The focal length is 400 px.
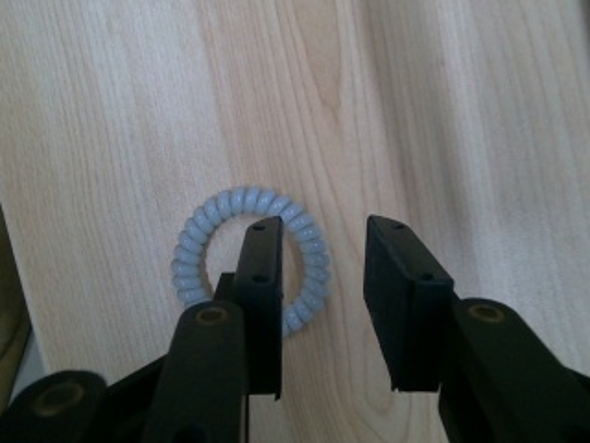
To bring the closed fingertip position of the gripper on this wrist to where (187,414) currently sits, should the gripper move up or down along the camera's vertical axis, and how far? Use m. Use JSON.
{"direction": "down", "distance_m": 0.017}

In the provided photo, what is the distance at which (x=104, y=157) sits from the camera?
0.137m

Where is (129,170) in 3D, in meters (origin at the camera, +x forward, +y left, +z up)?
(0.137, 0.057, 0.017)

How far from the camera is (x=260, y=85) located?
0.440ft

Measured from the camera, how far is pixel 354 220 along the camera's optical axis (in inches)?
5.42

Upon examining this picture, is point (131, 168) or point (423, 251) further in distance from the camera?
point (131, 168)

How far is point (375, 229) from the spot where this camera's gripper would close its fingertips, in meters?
0.021

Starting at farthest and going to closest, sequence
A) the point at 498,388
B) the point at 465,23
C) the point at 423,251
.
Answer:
the point at 465,23
the point at 423,251
the point at 498,388

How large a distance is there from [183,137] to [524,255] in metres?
0.123

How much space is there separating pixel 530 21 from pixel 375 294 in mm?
108

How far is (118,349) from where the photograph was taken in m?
0.142

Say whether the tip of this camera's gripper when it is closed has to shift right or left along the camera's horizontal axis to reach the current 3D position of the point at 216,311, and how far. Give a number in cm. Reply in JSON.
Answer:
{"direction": "left", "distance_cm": 2.1}

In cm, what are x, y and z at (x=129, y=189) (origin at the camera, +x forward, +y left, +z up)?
(13.7, 5.7, 1.1)

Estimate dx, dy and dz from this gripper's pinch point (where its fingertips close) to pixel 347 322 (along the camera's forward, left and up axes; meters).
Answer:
(0.028, -0.011, -0.029)

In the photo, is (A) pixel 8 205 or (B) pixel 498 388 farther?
(A) pixel 8 205

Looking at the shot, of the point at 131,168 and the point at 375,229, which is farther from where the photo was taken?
the point at 131,168

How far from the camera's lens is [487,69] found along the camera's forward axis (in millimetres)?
133

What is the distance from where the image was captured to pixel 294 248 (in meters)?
0.137

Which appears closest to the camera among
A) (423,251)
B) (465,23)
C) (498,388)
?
(498,388)

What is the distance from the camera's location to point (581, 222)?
0.448 ft

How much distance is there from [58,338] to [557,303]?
0.578ft

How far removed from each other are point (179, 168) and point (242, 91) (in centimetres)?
3.4

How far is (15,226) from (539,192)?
181 millimetres

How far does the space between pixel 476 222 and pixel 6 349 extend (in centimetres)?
20.9

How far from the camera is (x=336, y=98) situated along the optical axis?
13.4 centimetres

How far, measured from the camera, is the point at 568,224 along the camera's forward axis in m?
0.137

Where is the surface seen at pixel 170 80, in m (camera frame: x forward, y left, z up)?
(0.134, 0.042, 0.048)
